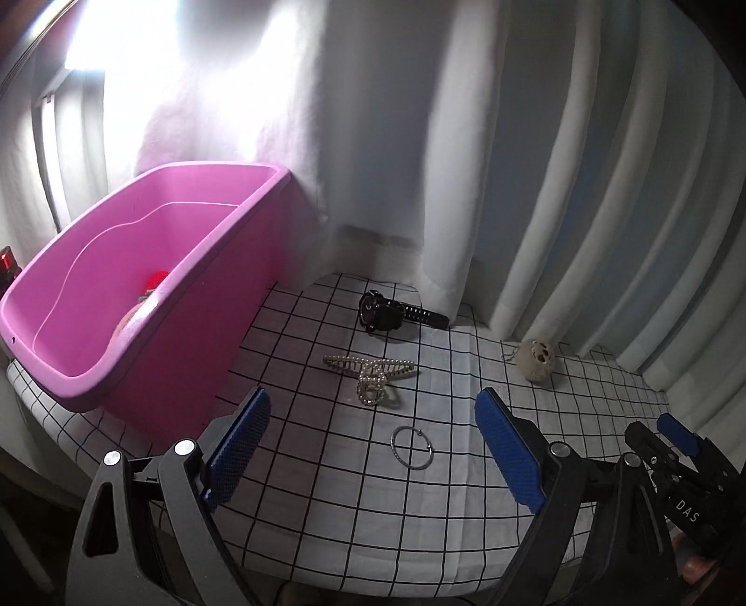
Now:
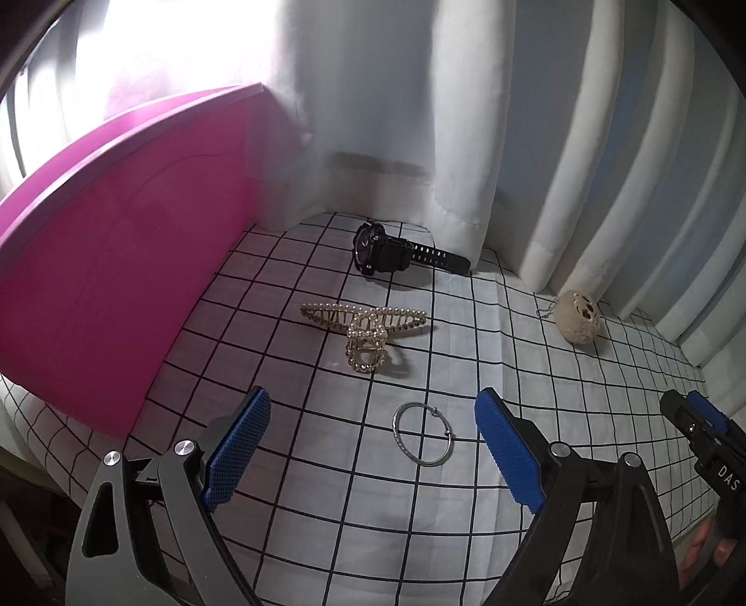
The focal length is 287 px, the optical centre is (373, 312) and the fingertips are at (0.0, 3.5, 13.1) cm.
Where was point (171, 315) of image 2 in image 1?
[217, 357]
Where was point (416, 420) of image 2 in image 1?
[406, 438]
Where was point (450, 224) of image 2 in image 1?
[434, 291]
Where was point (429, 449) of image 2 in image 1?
[416, 458]
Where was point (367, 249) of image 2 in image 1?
[370, 312]
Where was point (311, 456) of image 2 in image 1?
[334, 462]
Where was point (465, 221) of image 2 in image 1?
[445, 290]
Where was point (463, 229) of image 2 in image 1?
[444, 295]
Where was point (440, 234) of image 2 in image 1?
[426, 297]
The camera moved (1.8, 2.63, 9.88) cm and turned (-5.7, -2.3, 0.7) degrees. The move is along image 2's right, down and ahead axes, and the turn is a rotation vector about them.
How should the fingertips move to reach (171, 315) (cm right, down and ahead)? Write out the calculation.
In image 1: (217, 357)
Lens distortion: too large to triangulate
Estimated depth ≈ 21.2 cm
Right of the camera ≈ -18.2 cm
Down from the camera ≈ 0.3 cm
Offset = (right, down, depth) - fingertips = (-18.2, 0.3, 21.2) - (0.0, 3.5, 13.1) = (-18.2, -3.2, 8.1) cm
Would the fingertips close on that exact spot? no
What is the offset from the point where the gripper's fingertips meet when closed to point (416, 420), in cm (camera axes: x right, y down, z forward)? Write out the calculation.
In image 1: (406, 438)
Lens distortion: too large to triangulate
Estimated depth ≈ 21.7 cm
Right of the camera ≈ 3.5 cm
Down from the camera ≈ 8.7 cm
Offset = (right, down, depth) - fingertips = (3.5, 8.7, 21.7) - (0.0, 3.5, 13.1) = (3.5, 5.2, 8.6) cm
Would the fingertips close on that exact spot? no
